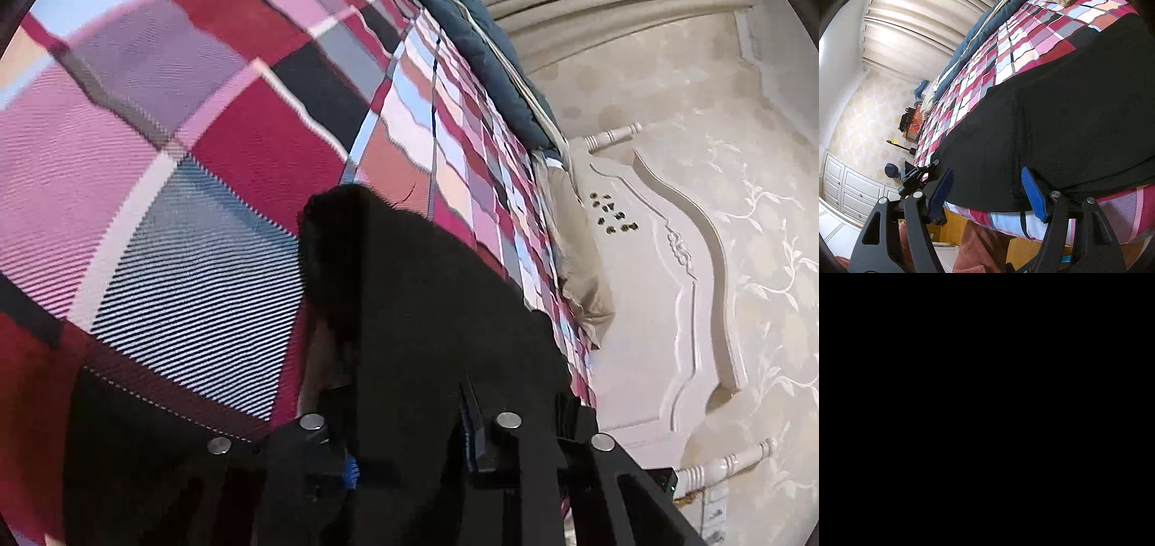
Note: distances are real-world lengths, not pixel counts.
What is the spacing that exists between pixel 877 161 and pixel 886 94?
1.32 metres

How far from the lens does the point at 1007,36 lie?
16.95 inches

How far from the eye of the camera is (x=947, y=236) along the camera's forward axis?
137.4cm

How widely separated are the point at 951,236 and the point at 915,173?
1.61 metres

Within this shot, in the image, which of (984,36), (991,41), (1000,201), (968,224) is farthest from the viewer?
(984,36)

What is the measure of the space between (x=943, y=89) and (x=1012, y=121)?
1106 mm

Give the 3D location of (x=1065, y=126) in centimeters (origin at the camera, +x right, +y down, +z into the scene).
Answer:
(8.1, -1.0, 11.7)

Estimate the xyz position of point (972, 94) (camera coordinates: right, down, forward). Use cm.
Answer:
(-5.5, -15.0, 44.8)

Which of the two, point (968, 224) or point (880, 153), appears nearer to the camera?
point (968, 224)

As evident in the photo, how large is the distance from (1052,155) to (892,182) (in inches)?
96.24

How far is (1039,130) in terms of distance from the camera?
5.57 inches

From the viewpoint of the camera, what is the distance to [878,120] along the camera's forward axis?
1.77 m

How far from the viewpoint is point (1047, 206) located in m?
0.07

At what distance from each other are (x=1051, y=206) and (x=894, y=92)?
2932 mm

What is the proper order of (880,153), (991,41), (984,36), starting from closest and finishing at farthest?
(991,41)
(984,36)
(880,153)

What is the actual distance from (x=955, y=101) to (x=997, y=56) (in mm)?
307

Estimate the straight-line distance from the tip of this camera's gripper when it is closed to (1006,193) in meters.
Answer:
0.05

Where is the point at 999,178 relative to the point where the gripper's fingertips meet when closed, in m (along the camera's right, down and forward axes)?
(0.016, 0.022, 0.043)

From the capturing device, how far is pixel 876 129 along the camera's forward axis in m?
1.72

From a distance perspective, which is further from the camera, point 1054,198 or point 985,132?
point 985,132

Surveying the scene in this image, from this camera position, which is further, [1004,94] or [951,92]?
[951,92]

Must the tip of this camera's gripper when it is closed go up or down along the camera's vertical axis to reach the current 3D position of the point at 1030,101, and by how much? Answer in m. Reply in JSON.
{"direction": "up", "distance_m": 0.082}

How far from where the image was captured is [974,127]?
0.863ft

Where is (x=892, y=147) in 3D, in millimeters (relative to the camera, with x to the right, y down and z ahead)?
(-1700, 204, 1856)

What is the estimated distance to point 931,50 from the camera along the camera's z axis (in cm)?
146.6

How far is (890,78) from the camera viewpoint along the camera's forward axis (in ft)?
6.56

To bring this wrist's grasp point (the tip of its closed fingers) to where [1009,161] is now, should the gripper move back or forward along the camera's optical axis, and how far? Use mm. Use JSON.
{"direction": "forward", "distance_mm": 36}
